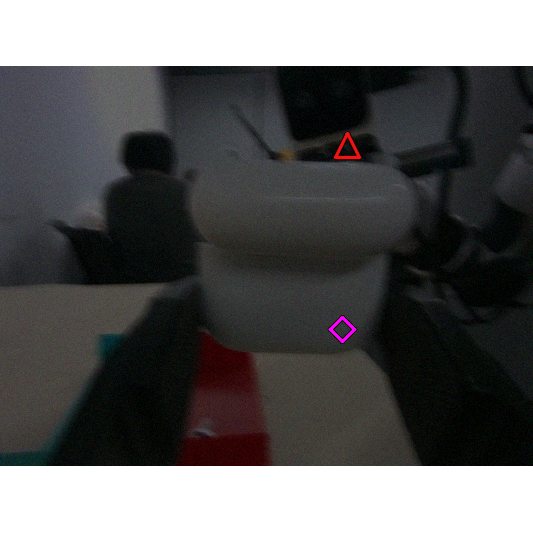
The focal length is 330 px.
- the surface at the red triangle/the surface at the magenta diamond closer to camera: surface at the magenta diamond
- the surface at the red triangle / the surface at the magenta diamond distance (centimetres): 11.6
